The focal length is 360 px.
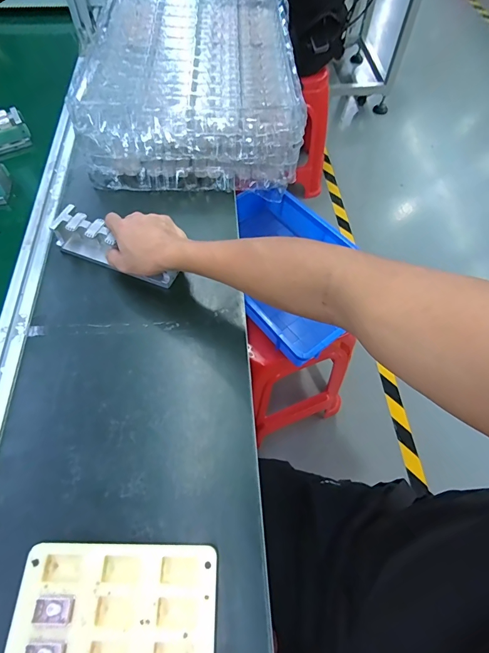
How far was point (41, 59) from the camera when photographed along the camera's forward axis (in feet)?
4.587

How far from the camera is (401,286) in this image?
0.864ft

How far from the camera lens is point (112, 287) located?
53.0 centimetres

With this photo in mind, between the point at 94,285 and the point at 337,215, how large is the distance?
1.420 metres

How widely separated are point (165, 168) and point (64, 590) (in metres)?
0.594

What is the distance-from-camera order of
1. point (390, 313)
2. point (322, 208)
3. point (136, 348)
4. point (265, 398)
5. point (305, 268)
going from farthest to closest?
1. point (322, 208)
2. point (265, 398)
3. point (136, 348)
4. point (305, 268)
5. point (390, 313)

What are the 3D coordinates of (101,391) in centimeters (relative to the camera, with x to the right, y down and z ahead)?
(-17.8, 8.1, 44.4)

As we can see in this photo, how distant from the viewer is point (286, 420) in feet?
3.380

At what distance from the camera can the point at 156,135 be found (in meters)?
0.567

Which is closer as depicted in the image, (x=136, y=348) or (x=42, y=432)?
(x=42, y=432)

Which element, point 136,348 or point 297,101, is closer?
point 136,348

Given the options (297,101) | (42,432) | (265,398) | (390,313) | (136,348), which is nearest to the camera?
(390,313)

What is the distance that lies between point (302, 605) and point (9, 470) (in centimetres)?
37.7

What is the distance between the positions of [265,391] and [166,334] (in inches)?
16.35

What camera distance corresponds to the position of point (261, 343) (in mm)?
776

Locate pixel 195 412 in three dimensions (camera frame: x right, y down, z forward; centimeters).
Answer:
(-5.9, 10.4, 43.4)

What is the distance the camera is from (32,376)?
1.481 ft

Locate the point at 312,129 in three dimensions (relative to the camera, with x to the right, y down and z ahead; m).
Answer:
(0.274, -0.795, 1.506)

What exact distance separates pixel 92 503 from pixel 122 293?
280 mm

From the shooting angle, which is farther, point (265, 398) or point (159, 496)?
point (265, 398)

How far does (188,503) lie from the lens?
0.386 metres

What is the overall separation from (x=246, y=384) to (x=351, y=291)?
0.672 ft

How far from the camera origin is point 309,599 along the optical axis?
16.69 inches
